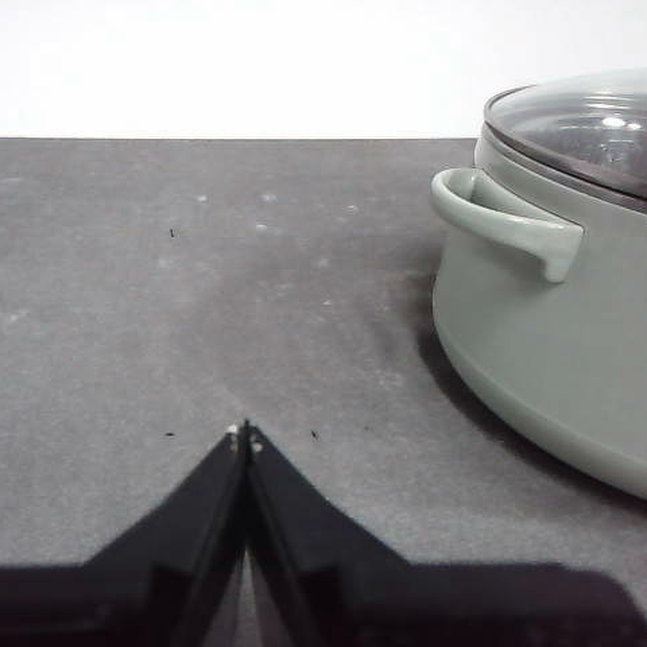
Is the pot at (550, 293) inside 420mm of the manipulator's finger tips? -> yes
